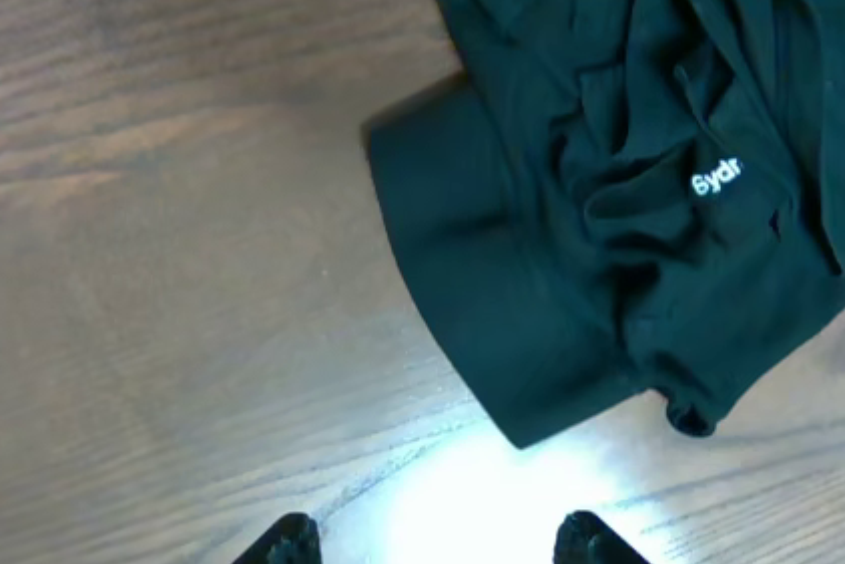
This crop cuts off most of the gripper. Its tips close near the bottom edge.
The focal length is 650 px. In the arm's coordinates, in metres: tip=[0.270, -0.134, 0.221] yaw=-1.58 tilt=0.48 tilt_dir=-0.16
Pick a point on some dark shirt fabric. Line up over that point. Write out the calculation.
Dark shirt fabric: pixel (727, 123)
Going straight down, the gripper lands at: (404, 389)
Gap right in the image ≈ 0.144 m
Gap up in the image ≈ 0.124 m
Image right, in the arm's axes = (cos(yaw), sin(yaw)) = (cos(-1.58), sin(-1.58)) = (-0.009, -1.000)
Image up, in the arm's axes = (-sin(yaw), cos(yaw)) = (1.000, -0.009)
Move = gap right × image right + gap up × image up = 0.144 × (-0.009, -1.000) + 0.124 × (1.000, -0.009) = (0.123, -0.145) m
Target = tip + move = (0.270, -0.134) + (0.123, -0.145) = (0.393, -0.279) m
Length of the move = √(0.123² + (-0.145)²) = 0.190 m
Lined up before moving (within 0.02 m)? 0.190 ≥ 0.02, so no
